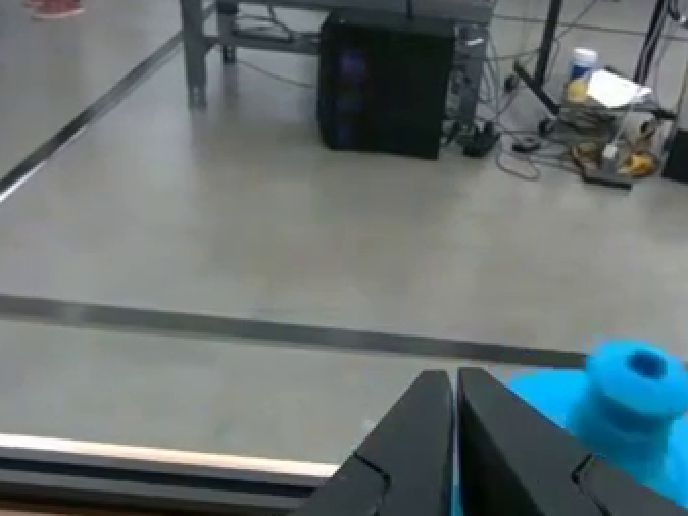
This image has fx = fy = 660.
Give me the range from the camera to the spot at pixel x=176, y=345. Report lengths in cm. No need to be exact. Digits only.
168
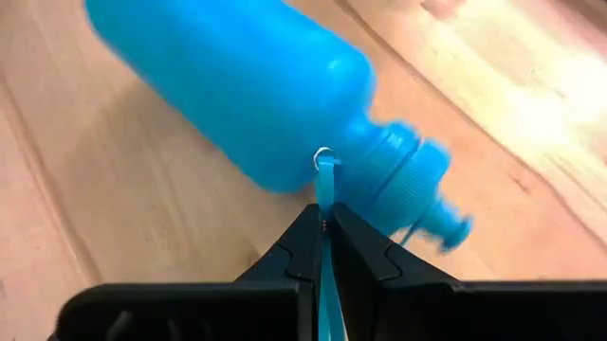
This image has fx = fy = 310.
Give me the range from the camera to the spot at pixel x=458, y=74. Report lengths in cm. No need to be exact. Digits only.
19
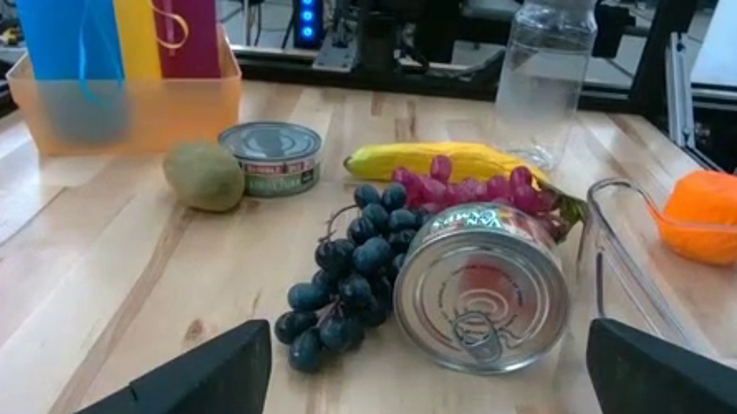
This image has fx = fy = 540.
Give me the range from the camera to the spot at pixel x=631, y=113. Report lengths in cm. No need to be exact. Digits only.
73
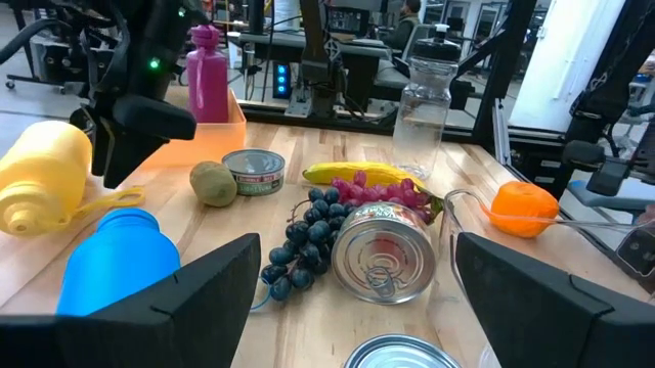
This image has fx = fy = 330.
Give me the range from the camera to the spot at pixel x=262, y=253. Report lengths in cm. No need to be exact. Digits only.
34
